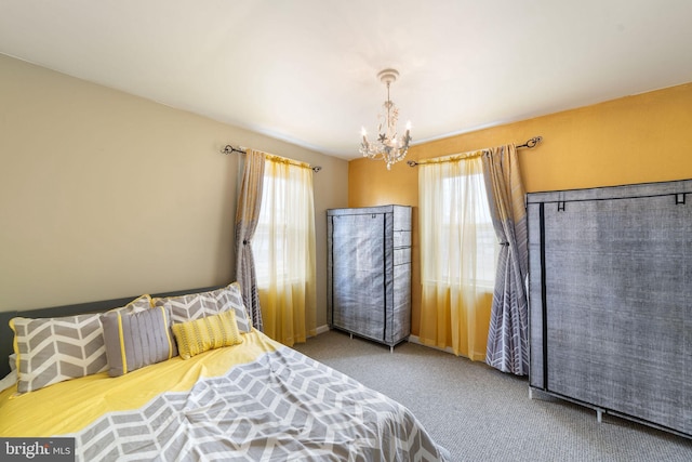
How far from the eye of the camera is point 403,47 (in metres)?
1.69

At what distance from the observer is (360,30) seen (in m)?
1.56

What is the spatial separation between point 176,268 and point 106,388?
46.1 inches

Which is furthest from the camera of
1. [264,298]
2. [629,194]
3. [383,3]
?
[264,298]

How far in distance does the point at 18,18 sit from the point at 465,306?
4.05 metres

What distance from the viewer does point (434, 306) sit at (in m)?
3.39

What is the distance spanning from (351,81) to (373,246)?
188 centimetres

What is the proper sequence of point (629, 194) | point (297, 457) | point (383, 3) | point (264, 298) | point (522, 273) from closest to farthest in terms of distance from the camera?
1. point (297, 457)
2. point (383, 3)
3. point (629, 194)
4. point (522, 273)
5. point (264, 298)

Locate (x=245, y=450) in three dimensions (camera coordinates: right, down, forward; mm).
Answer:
(-419, 920, 1145)

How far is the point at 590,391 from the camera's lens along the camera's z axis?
2086 mm

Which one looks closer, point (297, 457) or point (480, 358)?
point (297, 457)

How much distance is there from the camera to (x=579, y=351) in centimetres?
213

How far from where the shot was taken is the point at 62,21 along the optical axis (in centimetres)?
151

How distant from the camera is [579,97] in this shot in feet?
7.70

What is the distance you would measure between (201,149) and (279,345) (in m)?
2.03

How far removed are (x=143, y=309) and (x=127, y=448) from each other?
111 centimetres

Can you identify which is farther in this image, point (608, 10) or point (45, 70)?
point (45, 70)

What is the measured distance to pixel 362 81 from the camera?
6.85ft

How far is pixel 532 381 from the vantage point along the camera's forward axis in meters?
2.34

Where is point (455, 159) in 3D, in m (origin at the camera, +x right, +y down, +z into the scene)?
(1.27, -0.83, 3.16)

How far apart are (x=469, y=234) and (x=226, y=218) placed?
8.78ft

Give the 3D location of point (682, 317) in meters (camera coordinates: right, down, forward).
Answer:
(2.21, 0.57, 1.79)
